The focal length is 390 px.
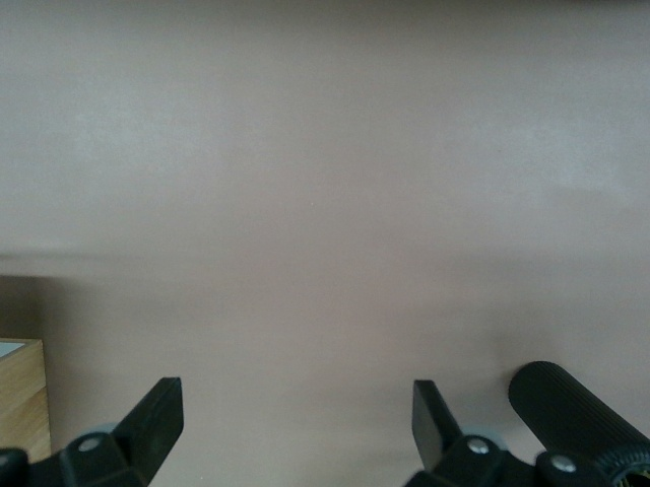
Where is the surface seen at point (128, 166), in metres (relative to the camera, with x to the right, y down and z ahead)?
(-0.273, -0.107, 0.535)

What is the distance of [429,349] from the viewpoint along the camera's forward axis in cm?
57.9

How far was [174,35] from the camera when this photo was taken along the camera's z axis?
1.662ft

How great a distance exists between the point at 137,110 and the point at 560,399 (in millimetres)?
666

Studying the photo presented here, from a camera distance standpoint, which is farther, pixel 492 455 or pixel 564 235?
pixel 564 235

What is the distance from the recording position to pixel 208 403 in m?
0.594

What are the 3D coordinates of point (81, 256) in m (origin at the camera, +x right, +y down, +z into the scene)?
(-0.351, 0.016, 0.556)

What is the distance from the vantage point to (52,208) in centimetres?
54.5

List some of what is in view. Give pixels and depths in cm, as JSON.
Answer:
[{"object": "black ribbed cylinder", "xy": [579, 420], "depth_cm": 45.2}]

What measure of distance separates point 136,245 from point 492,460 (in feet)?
1.818

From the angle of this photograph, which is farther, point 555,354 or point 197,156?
point 555,354

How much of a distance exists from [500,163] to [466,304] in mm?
204

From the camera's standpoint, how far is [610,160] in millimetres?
533

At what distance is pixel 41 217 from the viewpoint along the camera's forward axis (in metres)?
0.547

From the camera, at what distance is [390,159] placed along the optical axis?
0.533m

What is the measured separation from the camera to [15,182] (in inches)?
21.20

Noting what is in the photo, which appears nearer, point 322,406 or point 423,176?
point 423,176

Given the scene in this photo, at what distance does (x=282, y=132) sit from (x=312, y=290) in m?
0.223
